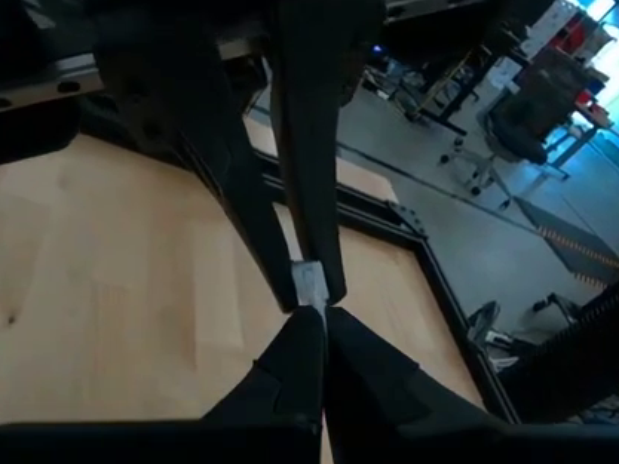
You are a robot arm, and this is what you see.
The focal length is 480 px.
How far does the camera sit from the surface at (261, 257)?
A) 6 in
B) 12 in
A
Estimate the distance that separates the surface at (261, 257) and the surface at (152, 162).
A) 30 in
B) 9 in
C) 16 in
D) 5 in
C
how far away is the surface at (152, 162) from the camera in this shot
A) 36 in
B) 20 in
B
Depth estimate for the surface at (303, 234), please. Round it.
5 in.
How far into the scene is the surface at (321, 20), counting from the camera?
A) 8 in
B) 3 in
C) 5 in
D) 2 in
C
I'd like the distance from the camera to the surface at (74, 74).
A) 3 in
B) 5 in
B
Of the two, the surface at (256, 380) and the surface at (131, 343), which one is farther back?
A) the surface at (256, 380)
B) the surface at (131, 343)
B
